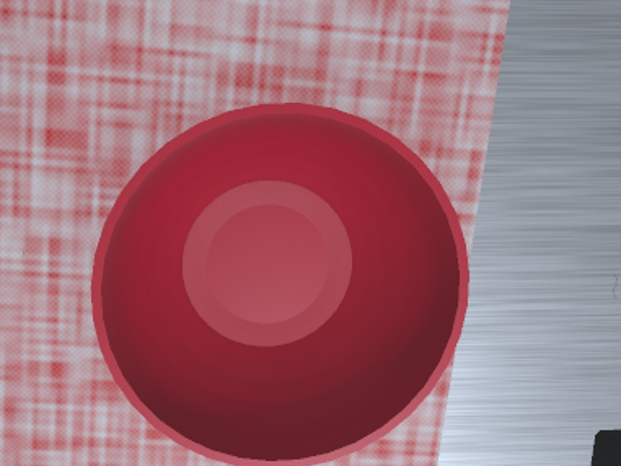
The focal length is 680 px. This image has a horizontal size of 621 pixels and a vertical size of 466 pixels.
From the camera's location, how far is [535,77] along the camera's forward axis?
0.252m

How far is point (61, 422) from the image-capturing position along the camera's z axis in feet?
0.801

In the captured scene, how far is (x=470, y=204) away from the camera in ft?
0.840

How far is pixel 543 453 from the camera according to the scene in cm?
28.3

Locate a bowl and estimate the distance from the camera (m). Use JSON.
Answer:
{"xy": [279, 285], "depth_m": 0.245}
